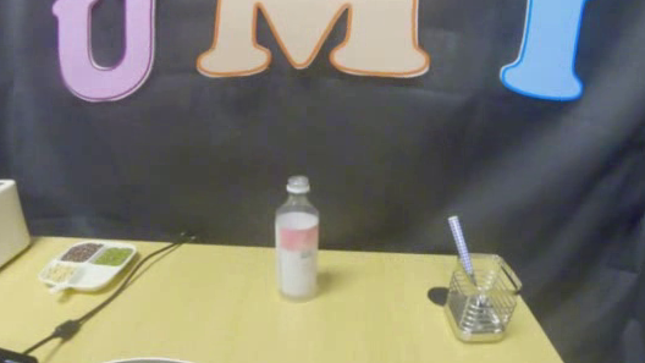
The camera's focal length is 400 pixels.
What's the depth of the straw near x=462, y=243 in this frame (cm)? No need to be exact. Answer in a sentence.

The distance from the camera to the straw near x=462, y=243 is 53 centimeters.

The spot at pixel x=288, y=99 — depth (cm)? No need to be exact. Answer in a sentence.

The spot at pixel x=288, y=99 has a depth from the camera of 64 centimeters.

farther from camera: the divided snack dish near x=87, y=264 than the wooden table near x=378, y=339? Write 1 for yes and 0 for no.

1

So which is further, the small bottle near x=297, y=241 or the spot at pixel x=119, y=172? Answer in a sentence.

Given the small bottle near x=297, y=241 and the spot at pixel x=119, y=172, the farther one from the lens is the spot at pixel x=119, y=172.

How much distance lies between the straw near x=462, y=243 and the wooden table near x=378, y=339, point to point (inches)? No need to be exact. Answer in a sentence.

The Euclidean distance from the straw near x=462, y=243 to the wooden table near x=378, y=339 measures 8 inches.

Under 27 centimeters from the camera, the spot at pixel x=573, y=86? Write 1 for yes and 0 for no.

0

